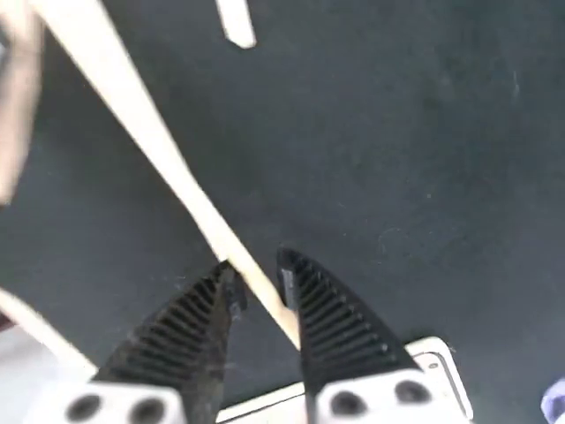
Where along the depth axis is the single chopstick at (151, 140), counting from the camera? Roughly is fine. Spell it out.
Fourteen centimetres
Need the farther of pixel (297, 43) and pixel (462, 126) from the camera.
Pixel (462, 126)
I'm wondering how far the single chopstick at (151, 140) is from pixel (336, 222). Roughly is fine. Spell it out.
Eight centimetres
